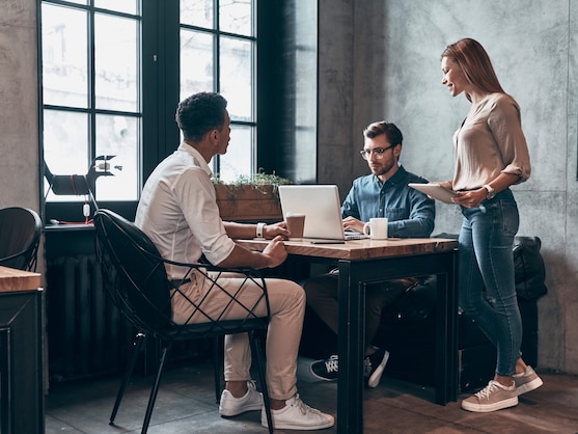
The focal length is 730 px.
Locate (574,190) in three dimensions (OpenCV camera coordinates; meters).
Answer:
(1.47, -0.14, 3.75)

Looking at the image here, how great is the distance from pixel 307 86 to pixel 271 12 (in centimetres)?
59

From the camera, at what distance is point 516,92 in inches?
156

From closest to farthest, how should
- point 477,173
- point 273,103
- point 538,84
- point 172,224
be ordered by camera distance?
point 172,224
point 477,173
point 538,84
point 273,103

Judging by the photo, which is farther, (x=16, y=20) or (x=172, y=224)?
(x=16, y=20)

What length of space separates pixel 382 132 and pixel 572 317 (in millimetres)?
1410

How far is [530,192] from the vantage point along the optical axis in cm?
393

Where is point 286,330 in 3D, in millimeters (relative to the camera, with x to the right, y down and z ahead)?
(-8, 446, 2846)

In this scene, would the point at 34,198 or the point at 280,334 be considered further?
the point at 34,198

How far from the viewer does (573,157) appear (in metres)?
3.74

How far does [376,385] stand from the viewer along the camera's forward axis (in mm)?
3540

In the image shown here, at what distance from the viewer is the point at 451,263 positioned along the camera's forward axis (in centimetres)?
321

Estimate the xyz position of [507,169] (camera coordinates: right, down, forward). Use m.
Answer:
(0.92, -0.20, 3.07)

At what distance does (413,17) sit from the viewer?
445 centimetres

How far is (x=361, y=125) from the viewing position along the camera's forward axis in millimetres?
4738

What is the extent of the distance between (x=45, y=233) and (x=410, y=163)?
7.24ft

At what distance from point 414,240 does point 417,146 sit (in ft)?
4.63

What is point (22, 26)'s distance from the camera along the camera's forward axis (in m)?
3.30

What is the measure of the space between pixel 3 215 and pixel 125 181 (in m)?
1.05

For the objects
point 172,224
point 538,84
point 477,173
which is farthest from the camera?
point 538,84

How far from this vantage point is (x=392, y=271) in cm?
288

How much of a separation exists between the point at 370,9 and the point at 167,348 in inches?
115

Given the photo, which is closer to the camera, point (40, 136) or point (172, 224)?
point (172, 224)
